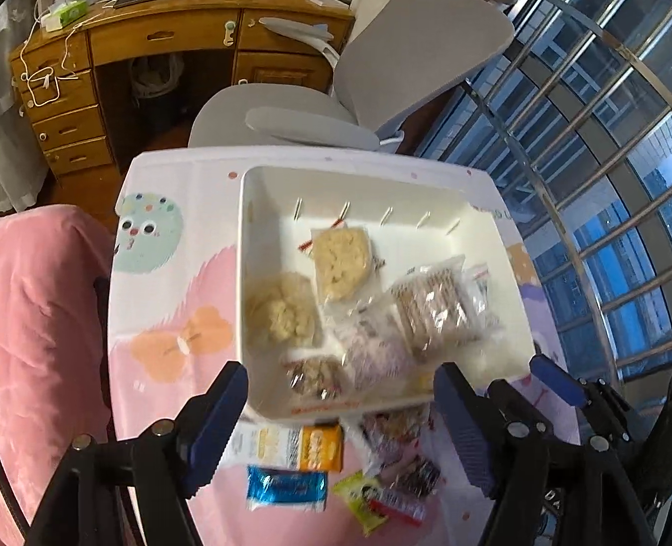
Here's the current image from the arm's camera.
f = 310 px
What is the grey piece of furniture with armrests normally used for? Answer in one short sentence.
It is used for sitting on, such as at a desk.

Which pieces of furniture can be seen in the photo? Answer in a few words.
wooden desk, office chair, covered table

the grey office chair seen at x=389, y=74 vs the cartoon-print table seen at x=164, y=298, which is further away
the grey office chair

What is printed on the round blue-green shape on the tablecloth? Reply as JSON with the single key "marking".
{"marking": "a cartoon face"}

